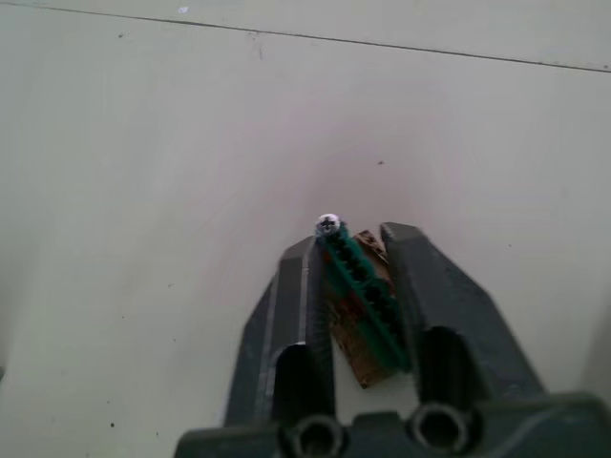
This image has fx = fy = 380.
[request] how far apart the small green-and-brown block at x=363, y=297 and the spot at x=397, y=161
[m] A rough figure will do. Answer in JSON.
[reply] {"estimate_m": 0.05}
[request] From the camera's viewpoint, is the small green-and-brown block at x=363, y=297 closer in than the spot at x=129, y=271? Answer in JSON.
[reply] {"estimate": true}
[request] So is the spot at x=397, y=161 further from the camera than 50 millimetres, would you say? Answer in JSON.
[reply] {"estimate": true}
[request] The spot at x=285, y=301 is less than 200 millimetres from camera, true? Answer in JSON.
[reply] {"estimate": true}
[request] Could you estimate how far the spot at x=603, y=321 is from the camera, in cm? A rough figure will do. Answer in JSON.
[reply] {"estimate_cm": 9}
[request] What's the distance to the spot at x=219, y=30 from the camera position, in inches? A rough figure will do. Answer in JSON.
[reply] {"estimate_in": 6}
